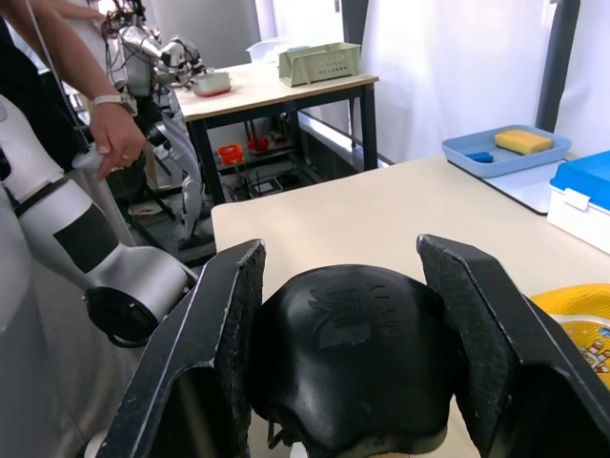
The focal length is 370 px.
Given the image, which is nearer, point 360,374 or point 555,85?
point 360,374

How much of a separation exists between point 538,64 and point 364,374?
3.810 ft

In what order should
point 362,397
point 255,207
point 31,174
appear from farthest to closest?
point 255,207, point 31,174, point 362,397

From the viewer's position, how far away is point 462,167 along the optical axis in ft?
2.618

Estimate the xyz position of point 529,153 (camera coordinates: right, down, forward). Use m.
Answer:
(0.467, -0.152, 0.772)

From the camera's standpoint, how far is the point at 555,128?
3.093ft

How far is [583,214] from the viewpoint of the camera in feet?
1.748

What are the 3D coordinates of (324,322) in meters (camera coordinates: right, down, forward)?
(0.004, 0.018, 0.073)

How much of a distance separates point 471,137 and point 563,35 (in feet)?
1.039

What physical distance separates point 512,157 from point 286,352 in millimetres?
869

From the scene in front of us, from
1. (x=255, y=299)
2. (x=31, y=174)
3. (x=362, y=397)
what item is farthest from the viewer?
(x=31, y=174)

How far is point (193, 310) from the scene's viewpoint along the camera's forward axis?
66 mm

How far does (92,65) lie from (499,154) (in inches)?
33.24

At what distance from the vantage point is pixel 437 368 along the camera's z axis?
0.068 metres

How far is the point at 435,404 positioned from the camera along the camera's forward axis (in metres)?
0.064

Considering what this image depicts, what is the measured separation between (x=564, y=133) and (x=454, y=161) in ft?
1.141

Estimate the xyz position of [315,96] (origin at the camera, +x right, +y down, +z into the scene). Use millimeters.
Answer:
(47, -497, 1445)

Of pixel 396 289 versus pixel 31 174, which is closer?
pixel 396 289

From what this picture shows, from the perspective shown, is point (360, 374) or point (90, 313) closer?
point (360, 374)

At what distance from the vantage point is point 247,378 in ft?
0.242

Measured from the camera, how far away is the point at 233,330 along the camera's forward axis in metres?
0.068

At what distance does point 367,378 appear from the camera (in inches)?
2.51
